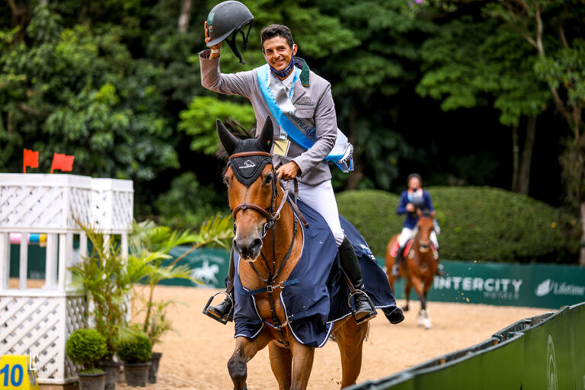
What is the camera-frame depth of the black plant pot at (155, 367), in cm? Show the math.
Opposite edges: (157, 351), (150, 383)
Physical size across the view ≈ 39.5 cm
Size in pixels = sqrt((157 - 150)^2 + (383 - 351)^2) = 33 px
Focal length ≈ 1470 px
Distance from the camera = focal length * physical size / size in pixels = 1470 * 39.5 / 33 = 1759.5 cm
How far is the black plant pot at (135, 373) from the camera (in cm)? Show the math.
Opposite edges: (123, 367), (149, 367)
Physical size across the view ≈ 30.0 cm
Size in pixels = 149 - 123 = 26 px
Distance from the camera = focal length * physical size / size in pixels = 1470 * 30.0 / 26 = 1696.2 cm
